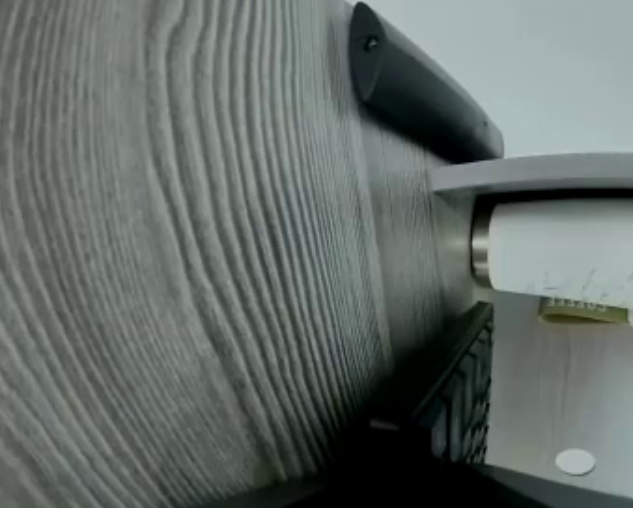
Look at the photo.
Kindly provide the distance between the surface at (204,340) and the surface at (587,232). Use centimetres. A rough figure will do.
approx 19 centimetres
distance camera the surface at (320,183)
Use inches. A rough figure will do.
Approximately 3 inches.
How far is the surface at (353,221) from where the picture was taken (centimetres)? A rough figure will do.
It's 10 centimetres away.
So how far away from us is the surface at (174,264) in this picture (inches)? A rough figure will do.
It's about 2 inches away.
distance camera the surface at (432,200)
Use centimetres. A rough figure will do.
Somewhere near 14 centimetres.
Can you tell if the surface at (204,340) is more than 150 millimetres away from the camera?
no
